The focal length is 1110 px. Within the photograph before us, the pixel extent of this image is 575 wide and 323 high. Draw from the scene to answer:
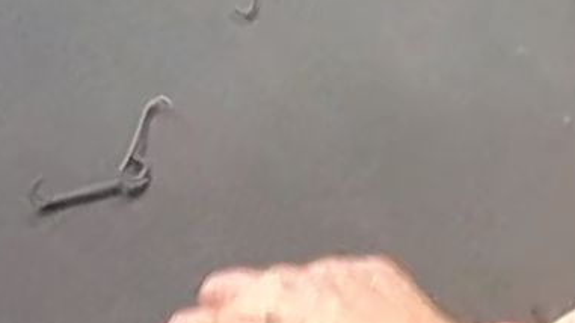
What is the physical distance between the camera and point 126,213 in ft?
1.46

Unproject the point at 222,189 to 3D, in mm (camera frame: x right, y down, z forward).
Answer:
(-26, 11, 450)

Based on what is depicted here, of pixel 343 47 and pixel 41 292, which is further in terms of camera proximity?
pixel 343 47

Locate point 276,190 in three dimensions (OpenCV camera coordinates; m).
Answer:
(-0.004, 0.012, 0.449)

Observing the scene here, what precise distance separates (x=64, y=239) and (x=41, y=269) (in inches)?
0.61

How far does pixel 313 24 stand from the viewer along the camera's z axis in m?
0.49

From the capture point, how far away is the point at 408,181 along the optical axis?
448 millimetres

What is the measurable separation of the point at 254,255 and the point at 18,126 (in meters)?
0.11

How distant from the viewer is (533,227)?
1.419 feet

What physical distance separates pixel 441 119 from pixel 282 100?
2.63 inches

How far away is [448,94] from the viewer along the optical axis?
1.531ft

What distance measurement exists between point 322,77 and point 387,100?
30 mm

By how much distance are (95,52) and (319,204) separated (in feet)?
0.39

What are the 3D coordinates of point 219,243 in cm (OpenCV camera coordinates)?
(-2.7, 3.3, 43.9)

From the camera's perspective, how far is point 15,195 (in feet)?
1.45

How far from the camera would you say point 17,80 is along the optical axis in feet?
1.53

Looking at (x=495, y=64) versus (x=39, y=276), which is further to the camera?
(x=495, y=64)

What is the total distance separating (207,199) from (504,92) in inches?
5.22

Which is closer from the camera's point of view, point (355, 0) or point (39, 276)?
point (39, 276)

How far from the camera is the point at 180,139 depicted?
1.504 feet

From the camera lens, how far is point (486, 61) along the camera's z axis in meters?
0.47
